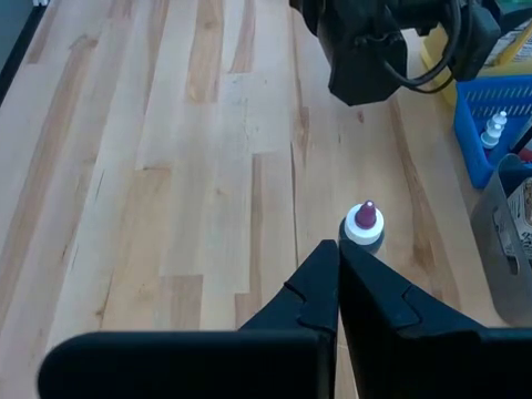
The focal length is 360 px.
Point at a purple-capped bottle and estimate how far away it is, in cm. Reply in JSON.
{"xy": [361, 228], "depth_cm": 25.5}
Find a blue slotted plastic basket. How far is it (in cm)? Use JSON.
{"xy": [514, 94], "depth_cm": 38.9}
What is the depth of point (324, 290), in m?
0.072
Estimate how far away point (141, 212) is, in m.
0.373
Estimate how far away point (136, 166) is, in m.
0.401
